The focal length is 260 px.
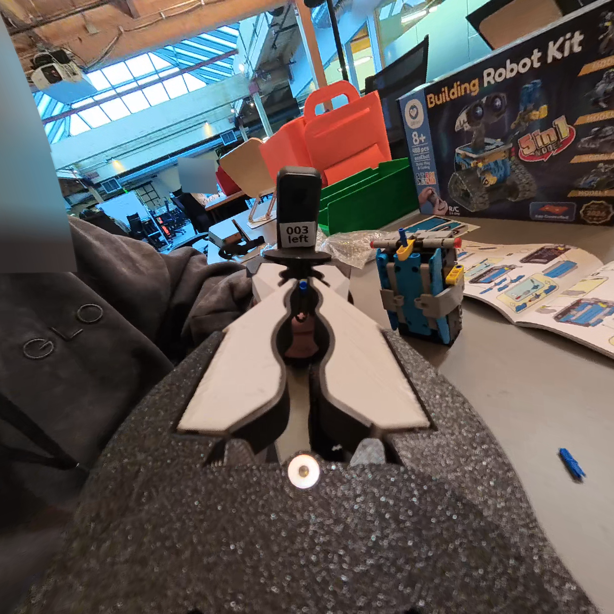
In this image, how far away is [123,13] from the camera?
3551mm

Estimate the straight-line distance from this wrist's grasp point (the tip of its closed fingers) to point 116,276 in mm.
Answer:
304

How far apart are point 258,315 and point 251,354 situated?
22mm

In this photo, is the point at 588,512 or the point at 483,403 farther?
the point at 483,403

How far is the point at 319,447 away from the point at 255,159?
1191mm

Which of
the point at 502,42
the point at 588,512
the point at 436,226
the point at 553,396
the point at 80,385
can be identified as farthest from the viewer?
the point at 502,42

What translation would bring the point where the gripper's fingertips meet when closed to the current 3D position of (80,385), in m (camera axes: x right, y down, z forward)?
(-0.228, 0.094, 0.108)

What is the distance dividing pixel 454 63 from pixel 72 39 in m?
5.335

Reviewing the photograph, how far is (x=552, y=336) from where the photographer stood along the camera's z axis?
22.8cm

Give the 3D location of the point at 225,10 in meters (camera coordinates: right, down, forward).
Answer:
(-1.218, -4.442, 3.854)

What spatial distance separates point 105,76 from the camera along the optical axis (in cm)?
462.2

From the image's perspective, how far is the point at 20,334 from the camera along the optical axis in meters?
0.242

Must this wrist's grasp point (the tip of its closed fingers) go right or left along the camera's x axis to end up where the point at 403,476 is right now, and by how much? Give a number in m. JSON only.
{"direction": "right", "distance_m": 0.020}

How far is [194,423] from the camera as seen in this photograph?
6.4 cm

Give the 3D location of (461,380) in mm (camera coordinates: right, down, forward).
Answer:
(136, 64, 225)

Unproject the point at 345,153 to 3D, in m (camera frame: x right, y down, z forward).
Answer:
(0.107, -0.429, 0.720)

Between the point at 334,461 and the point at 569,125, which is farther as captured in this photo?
the point at 569,125

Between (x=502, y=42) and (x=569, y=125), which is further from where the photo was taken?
(x=502, y=42)

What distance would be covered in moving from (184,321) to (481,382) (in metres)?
0.395

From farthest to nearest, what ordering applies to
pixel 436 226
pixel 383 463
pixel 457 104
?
pixel 436 226 → pixel 457 104 → pixel 383 463

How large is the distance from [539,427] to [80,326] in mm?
420

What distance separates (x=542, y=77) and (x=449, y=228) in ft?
0.702

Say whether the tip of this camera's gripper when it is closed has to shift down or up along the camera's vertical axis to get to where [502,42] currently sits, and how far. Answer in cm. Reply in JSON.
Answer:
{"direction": "up", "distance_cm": 153.2}

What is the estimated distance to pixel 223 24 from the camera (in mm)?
3933

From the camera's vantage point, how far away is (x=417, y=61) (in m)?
1.053

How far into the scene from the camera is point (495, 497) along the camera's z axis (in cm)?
5.1

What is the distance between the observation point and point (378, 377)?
0.076 metres
